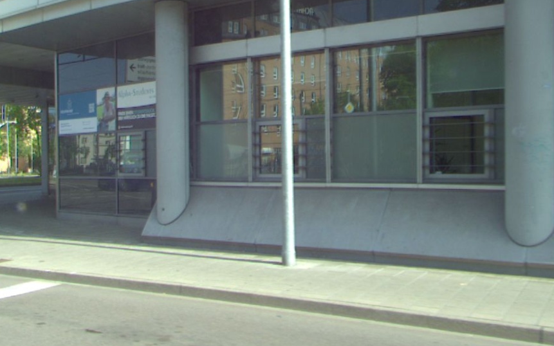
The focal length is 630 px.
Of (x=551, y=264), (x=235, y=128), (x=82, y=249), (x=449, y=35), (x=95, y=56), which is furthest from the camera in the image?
(x=95, y=56)

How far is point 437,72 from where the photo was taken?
10064 mm

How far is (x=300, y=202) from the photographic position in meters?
10.5

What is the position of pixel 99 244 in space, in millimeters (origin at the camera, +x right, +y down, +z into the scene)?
(-3266, 1258, 11335)

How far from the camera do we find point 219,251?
10425 mm

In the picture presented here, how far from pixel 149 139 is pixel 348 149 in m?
5.25

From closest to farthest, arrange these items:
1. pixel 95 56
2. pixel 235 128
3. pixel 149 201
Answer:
pixel 235 128
pixel 149 201
pixel 95 56

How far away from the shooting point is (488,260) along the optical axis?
8.53 metres

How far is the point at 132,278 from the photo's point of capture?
27.0ft

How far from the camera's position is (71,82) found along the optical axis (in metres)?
15.6

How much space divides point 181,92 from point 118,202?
4281 millimetres

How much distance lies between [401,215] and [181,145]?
13.6ft

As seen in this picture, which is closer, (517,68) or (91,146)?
(517,68)

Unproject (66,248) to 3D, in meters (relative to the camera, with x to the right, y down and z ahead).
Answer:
(-3.74, 1.29, 10.90)

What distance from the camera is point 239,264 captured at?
9.29 metres

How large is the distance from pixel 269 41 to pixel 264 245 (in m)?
3.40

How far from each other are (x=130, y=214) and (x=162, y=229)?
3.18 meters

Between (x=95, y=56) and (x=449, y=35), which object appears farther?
(x=95, y=56)

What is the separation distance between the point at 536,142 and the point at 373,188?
8.28 feet

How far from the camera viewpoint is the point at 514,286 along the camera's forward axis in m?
7.69

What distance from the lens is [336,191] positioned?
10.4m

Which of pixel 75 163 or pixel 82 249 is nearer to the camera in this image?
pixel 82 249

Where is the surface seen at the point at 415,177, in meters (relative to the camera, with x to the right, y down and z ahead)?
(2.09, 0.07, 9.97)
